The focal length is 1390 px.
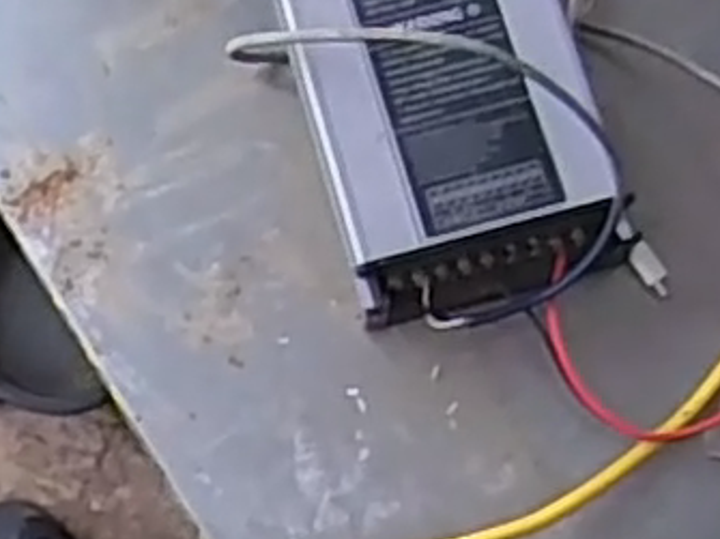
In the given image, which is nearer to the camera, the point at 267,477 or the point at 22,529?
the point at 267,477

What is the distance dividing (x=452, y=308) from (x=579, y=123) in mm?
88

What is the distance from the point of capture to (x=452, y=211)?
52.9cm

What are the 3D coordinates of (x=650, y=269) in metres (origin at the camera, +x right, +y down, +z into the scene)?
(0.119, 0.000, 0.570)

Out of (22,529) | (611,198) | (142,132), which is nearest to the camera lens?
(611,198)

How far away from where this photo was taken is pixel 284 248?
569mm

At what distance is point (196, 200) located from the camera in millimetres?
575

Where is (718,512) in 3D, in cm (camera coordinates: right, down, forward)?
(14.1, 9.5, 54.7)

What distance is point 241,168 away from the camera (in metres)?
0.578

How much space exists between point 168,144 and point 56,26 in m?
0.071

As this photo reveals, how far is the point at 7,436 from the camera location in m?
1.288

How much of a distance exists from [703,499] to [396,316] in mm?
140

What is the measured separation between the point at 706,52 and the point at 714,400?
0.526 feet

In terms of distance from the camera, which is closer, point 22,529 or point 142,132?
point 142,132

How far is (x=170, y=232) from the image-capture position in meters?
0.571

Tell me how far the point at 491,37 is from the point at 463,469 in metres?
0.173

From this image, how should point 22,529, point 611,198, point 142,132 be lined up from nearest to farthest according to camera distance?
point 611,198
point 142,132
point 22,529

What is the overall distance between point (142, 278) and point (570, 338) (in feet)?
0.577

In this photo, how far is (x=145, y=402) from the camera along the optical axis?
0.554 metres

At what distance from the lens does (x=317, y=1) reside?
1.805 ft

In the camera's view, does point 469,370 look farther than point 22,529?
No

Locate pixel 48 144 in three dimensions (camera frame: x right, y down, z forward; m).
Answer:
(-0.130, -0.052, 0.577)

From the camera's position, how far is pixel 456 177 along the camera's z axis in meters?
0.532
